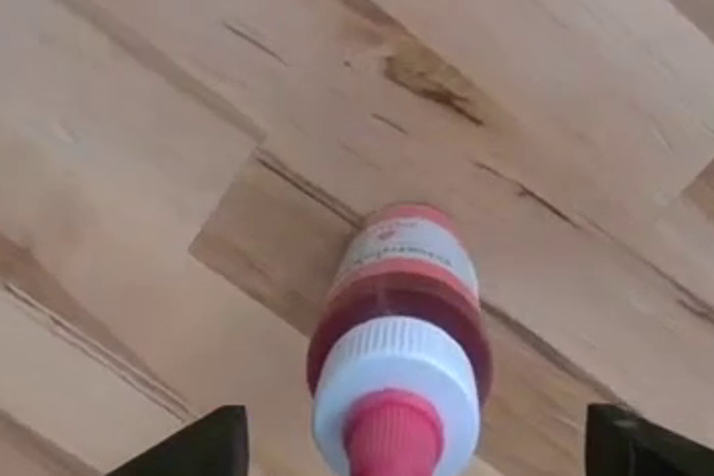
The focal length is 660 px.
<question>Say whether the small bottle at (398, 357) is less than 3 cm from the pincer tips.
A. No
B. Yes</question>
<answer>B</answer>
